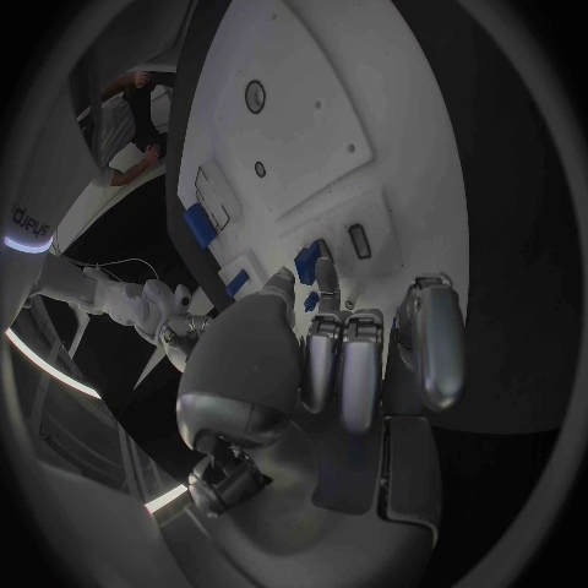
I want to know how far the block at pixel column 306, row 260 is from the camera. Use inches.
5.2 in.
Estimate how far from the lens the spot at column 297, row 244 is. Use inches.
6.3 in, roughly.
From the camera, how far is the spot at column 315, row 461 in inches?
Somewhere near 2.3 in.
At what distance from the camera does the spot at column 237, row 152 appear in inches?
It's 5.2 in away.
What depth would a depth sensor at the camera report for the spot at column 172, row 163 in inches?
Approximately 9.1 in.
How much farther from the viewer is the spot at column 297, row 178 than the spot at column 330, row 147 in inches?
Approximately 1.1 in.
